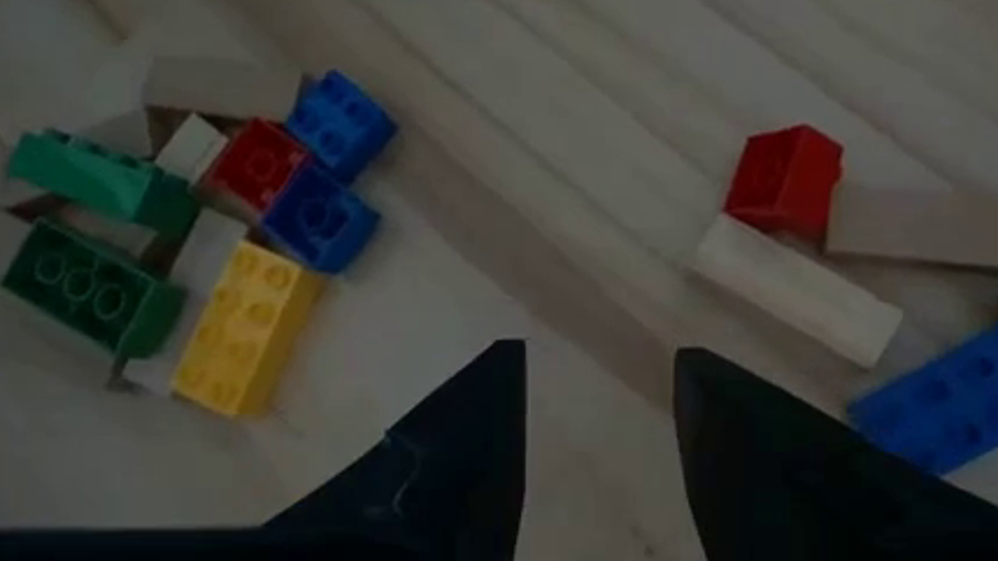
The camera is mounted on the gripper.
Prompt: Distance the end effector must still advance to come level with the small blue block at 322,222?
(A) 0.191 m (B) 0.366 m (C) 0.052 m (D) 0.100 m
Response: (A) 0.191 m

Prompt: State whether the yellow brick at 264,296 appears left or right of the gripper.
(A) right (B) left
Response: (B) left

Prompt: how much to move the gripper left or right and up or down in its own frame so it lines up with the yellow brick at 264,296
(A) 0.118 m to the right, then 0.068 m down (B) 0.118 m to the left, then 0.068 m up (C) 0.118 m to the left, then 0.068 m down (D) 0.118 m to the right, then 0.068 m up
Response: (C) 0.118 m to the left, then 0.068 m down

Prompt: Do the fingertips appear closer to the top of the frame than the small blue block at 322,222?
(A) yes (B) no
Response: (B) no

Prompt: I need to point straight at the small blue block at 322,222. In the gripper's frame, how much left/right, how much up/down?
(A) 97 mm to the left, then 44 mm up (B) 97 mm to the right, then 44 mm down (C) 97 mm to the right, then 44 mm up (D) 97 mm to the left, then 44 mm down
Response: (D) 97 mm to the left, then 44 mm down

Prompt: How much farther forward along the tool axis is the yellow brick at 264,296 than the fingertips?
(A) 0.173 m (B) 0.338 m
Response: (A) 0.173 m

